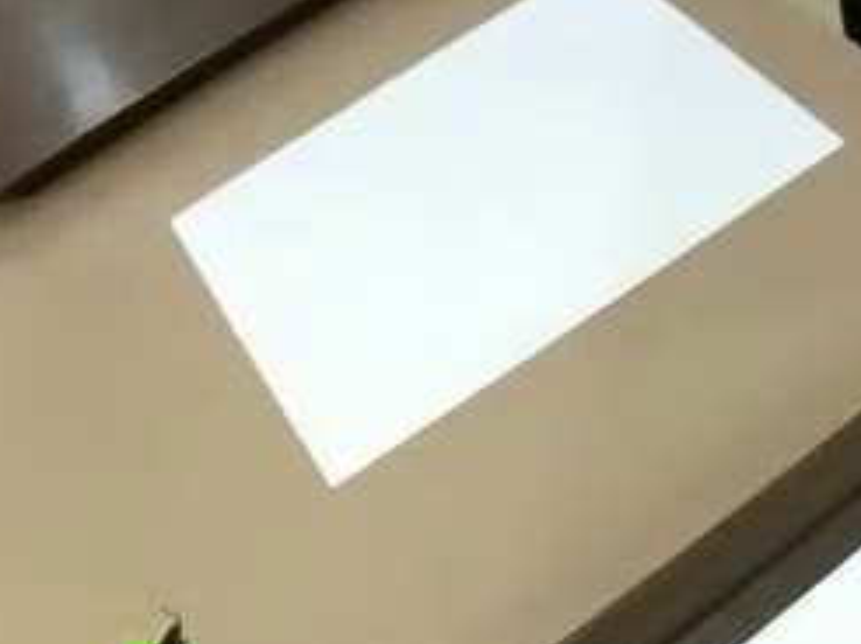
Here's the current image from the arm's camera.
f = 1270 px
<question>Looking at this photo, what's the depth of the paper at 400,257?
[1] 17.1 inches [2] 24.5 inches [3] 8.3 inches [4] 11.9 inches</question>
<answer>2</answer>
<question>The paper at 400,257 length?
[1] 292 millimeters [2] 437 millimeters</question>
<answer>1</answer>
